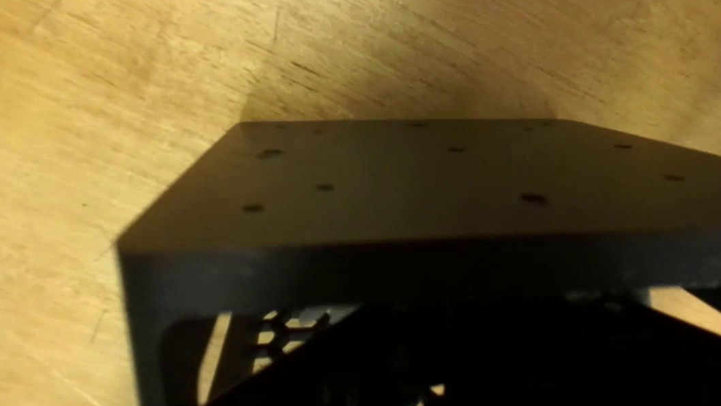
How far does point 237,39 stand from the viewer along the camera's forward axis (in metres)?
0.187

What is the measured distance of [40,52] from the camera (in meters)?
0.183

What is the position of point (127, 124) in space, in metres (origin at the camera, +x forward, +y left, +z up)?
(0.192, 0.087, 0.030)

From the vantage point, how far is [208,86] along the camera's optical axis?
0.627 ft

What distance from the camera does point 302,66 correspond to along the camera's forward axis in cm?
19.2

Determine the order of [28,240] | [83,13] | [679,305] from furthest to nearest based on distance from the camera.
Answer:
1. [679,305]
2. [28,240]
3. [83,13]

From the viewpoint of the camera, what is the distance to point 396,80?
19.7 cm

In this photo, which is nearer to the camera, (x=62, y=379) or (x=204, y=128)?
(x=204, y=128)

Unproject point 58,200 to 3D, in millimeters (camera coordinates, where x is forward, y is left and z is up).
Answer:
(198, 116, 1)

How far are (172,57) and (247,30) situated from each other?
2.9cm

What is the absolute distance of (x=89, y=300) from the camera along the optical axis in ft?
0.689

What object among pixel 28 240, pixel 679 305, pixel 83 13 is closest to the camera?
pixel 83 13

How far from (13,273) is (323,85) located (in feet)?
0.471

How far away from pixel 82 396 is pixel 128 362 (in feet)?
0.084

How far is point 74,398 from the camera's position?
22.2 cm

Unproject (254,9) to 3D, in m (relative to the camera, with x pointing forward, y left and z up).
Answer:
(0.185, 0.039, 0.071)

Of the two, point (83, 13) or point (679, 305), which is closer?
point (83, 13)

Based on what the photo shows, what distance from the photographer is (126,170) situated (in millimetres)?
197

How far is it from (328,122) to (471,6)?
71 mm

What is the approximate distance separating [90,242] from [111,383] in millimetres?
65

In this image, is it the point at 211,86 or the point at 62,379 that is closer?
the point at 211,86

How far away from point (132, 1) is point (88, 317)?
0.127 meters

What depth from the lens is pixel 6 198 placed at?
19.6 centimetres
